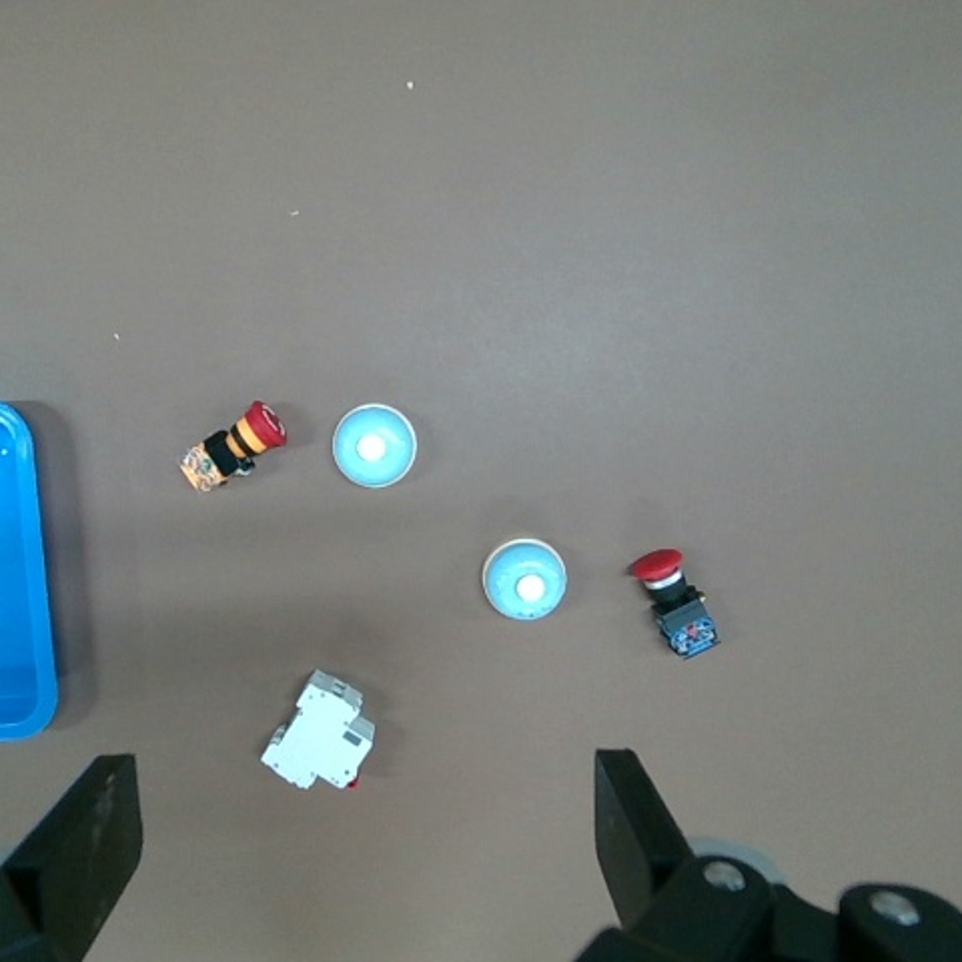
fingertip distance (the small toy located at <223, 455>): 44.1cm
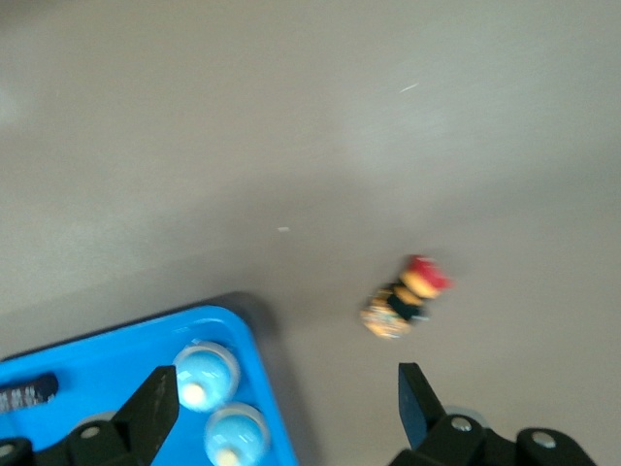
fingertip distance (the small toy located at <398, 305>): 18.5cm
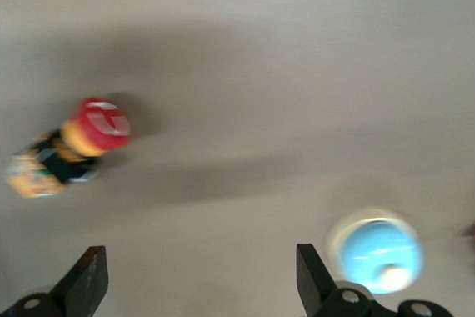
fingertip distance (the small toy located at <375, 250>): 14.5cm
